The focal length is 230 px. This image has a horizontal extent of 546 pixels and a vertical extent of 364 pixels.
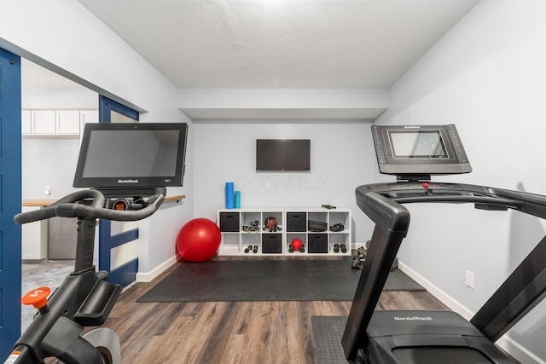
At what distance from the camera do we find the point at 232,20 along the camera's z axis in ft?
6.57

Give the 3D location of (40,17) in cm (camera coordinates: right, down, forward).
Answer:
(-155, -110, 151)

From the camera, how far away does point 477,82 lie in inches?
71.7

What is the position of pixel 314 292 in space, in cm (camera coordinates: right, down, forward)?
(43, 115, 235)

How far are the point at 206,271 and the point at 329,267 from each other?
64.7 inches

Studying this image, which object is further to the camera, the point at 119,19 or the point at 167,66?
the point at 167,66

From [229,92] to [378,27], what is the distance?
6.91 ft

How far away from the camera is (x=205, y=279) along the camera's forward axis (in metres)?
2.72

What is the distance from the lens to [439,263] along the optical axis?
2.24m

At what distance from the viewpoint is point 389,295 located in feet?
7.52

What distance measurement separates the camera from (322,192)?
3.96m

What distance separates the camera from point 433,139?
1.24 meters

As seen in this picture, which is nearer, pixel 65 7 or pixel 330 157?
pixel 65 7

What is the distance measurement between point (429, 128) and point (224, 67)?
242 cm

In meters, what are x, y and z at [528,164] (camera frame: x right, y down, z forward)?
(1.61, -0.11, 1.42)

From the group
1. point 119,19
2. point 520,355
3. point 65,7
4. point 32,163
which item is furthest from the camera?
point 32,163

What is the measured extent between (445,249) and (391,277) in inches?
30.4

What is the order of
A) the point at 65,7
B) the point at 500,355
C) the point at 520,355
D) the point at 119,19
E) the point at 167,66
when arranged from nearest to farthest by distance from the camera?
the point at 500,355, the point at 520,355, the point at 65,7, the point at 119,19, the point at 167,66

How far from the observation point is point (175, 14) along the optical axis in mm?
1940

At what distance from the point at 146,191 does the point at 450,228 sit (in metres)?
2.53

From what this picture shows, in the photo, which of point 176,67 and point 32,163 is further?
point 32,163

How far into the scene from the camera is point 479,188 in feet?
3.78

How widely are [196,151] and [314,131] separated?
6.88 feet
